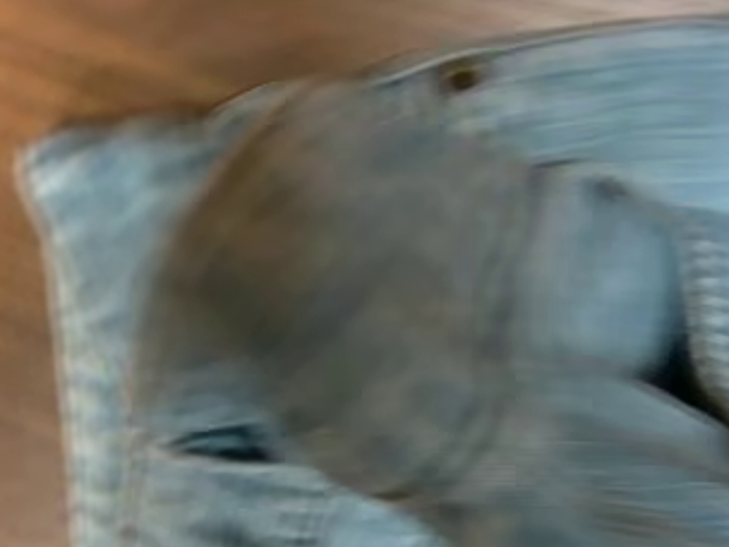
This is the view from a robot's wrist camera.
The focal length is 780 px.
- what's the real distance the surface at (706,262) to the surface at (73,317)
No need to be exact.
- 6 inches
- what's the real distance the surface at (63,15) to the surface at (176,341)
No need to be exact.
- 3 inches
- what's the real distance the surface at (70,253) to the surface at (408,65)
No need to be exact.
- 4 inches
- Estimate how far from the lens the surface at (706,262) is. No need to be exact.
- 7 inches
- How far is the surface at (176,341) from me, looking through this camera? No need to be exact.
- 7 inches
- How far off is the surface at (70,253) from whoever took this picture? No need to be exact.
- 7 inches
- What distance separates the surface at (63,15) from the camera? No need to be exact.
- 7 inches
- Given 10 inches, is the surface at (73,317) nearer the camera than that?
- yes
